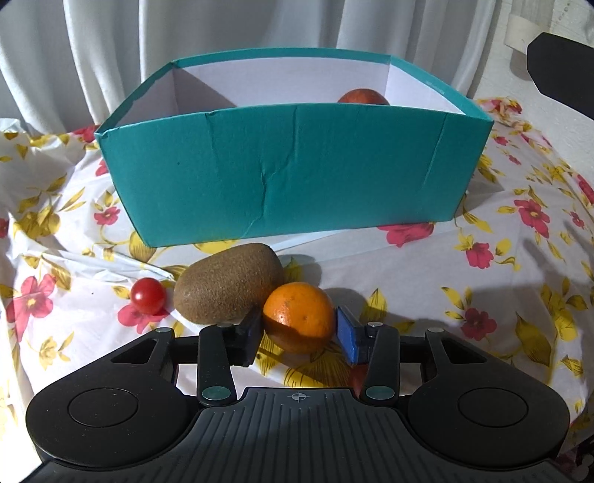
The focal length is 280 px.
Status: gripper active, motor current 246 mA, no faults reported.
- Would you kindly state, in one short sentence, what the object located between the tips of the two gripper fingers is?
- It is an orange citrus fruit.
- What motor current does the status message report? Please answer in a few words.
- 246 mA
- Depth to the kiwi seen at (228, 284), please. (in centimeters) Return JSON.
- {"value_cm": 15.3}
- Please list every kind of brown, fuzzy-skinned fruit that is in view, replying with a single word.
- Kiwi
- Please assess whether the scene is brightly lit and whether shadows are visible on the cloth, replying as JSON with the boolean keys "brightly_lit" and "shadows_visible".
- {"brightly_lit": true, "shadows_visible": true}
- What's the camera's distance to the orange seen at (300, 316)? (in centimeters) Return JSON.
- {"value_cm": 12.6}
